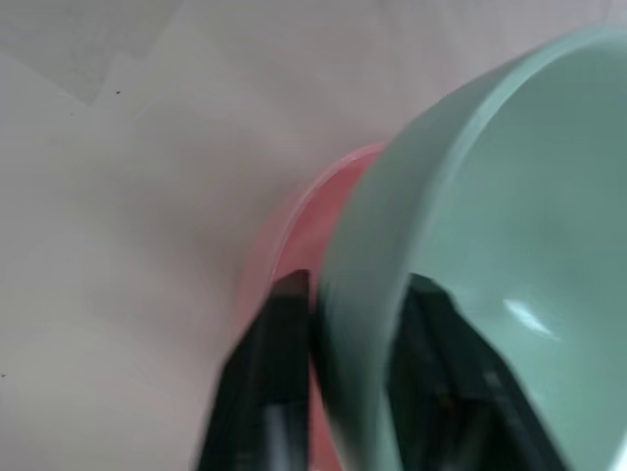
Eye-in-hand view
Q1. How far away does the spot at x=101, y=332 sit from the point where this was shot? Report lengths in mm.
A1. 135 mm

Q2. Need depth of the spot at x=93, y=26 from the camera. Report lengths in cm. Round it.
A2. 13 cm

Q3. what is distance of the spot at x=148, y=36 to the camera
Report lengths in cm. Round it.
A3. 14 cm

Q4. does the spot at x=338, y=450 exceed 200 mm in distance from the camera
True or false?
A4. false

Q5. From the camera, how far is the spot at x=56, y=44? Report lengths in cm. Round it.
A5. 13 cm

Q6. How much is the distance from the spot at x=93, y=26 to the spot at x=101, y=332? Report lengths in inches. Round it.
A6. 4 in

